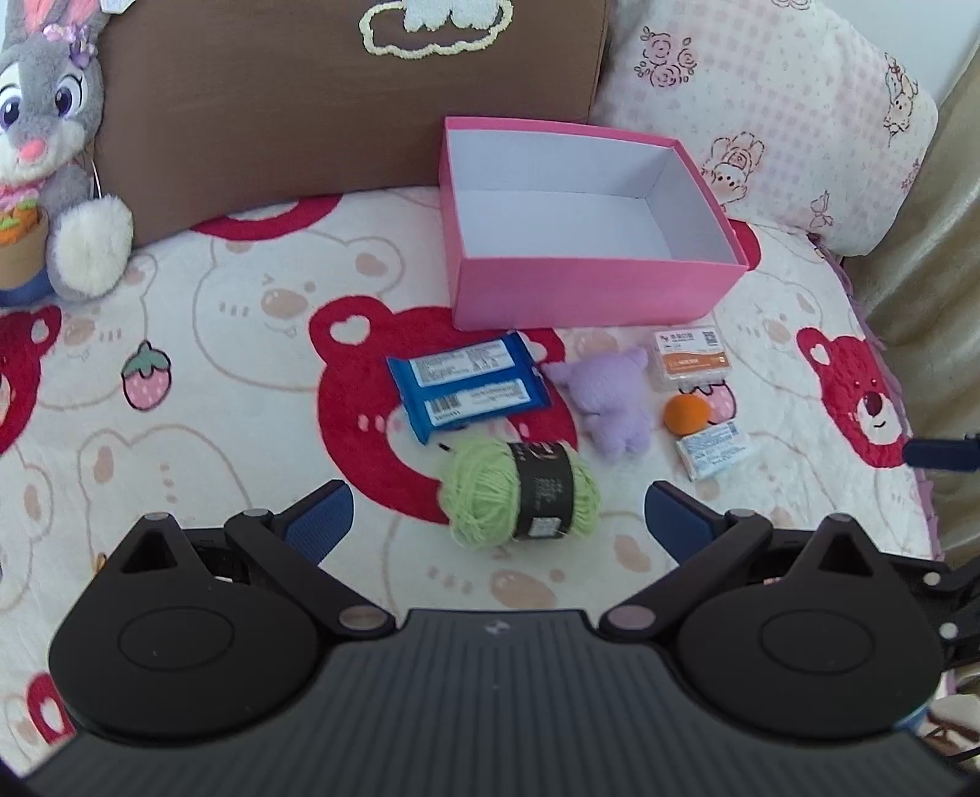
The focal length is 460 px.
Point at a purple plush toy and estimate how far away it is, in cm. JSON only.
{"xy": [607, 385], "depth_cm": 39.5}
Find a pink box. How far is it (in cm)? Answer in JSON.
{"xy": [569, 225], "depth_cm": 51.5}
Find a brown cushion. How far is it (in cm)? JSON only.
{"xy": [236, 103], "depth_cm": 35.5}
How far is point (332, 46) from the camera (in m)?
0.347
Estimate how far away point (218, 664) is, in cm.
4.4
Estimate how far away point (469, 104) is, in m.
0.416
